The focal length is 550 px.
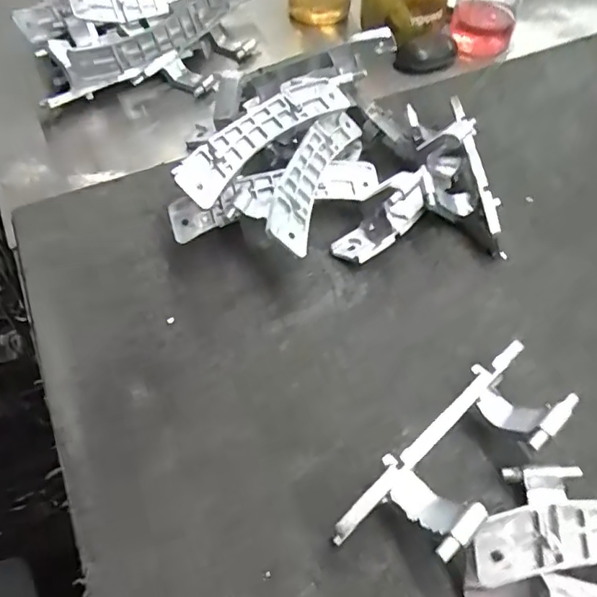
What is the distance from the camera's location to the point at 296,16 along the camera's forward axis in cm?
64.5

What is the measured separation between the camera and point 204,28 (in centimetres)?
52.5

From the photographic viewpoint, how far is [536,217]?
42.1 centimetres

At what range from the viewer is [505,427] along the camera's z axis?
29.5 centimetres

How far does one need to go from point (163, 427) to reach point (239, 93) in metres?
0.29

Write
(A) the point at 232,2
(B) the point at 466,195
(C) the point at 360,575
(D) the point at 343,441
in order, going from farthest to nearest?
(A) the point at 232,2
(B) the point at 466,195
(D) the point at 343,441
(C) the point at 360,575

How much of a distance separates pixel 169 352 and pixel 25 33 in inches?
14.49

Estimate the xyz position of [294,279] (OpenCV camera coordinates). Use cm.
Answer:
(-0.3, -1.3, 38.5)

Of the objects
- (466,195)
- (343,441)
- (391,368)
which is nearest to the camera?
(343,441)

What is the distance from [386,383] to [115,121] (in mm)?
374

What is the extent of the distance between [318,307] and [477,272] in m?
0.12

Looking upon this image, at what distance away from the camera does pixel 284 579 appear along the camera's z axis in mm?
274

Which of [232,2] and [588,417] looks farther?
[232,2]

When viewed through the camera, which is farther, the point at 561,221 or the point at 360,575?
the point at 561,221

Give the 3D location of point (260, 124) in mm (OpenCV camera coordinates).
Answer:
(-27, -123, 387)

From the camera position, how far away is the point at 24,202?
0.44 meters

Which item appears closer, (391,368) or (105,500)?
(105,500)

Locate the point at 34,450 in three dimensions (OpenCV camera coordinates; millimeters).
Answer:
(-297, 170, 617)

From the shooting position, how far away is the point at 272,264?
39.5 centimetres

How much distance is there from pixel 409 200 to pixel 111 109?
0.31 meters

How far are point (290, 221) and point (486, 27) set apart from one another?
0.37 meters

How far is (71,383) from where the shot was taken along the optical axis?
340 millimetres

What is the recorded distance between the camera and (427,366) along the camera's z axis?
346 millimetres
